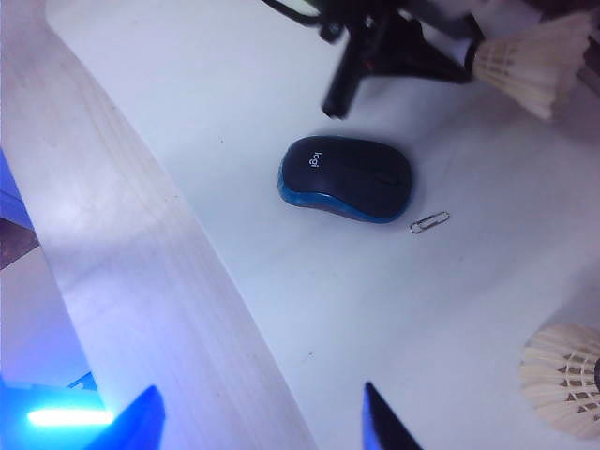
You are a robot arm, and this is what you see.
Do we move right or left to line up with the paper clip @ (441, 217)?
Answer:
Right
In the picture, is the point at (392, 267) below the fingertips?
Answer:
No
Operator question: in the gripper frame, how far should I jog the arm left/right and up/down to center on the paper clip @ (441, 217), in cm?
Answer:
Right 10.1cm, down 7.3cm
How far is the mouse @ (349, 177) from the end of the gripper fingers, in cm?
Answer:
20.8cm
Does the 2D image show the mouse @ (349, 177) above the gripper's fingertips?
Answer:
Yes
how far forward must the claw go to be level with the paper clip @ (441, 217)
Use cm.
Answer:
20.0cm
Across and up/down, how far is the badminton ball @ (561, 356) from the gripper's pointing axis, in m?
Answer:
Right 0.145m, down 0.100m
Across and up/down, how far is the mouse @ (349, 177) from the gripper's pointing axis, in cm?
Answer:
Right 3.4cm, down 4.2cm
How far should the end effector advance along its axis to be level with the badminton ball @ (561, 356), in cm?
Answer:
10.0cm
